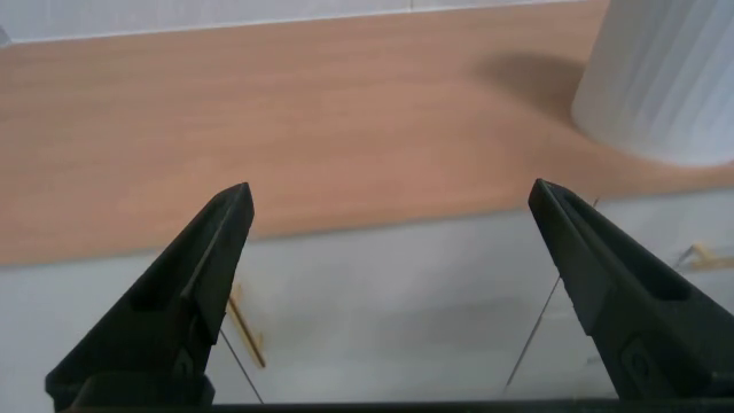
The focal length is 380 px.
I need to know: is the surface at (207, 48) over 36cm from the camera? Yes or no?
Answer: yes
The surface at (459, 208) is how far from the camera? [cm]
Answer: approx. 31.4cm
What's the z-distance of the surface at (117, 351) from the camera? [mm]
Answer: approx. 67mm
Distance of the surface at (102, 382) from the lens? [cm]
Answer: approx. 6.1cm
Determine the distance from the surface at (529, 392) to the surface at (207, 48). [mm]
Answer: approx. 896mm
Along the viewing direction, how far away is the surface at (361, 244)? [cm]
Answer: approx. 32.0cm
